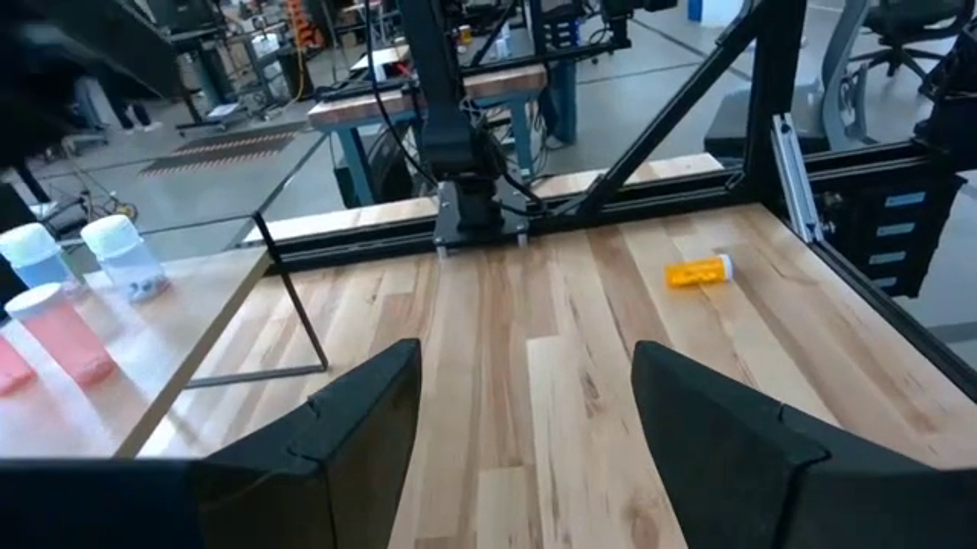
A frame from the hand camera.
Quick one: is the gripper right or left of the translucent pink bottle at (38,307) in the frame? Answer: Right
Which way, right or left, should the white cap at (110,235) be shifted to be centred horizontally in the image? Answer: Right
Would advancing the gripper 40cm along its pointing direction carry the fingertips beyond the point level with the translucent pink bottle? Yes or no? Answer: Yes
